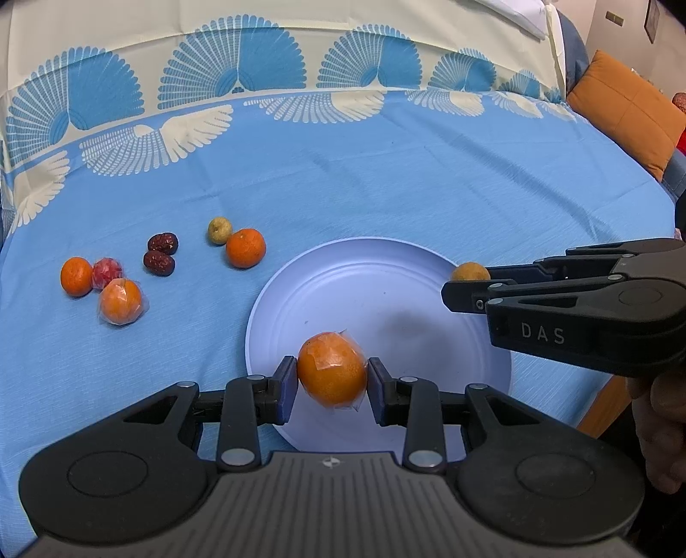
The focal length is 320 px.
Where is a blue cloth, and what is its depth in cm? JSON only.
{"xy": [386, 180], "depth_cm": 37.8}
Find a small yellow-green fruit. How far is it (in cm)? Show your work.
Pixel: (220, 230)
Endpoints: (220, 216), (220, 245)
Size in the image = 245 - 216 = 29 px
Actual size ≈ 2.8 cm
Depth = focal length × actual size / size in the image = 320 × 2.8 / 29 = 30.9 cm
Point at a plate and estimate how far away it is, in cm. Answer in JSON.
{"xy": [386, 275], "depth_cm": 27.6}
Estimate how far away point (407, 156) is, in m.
0.421
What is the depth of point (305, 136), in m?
0.431
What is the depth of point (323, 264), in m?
0.267
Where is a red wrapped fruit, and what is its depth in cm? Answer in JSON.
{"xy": [107, 272], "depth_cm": 23.8}
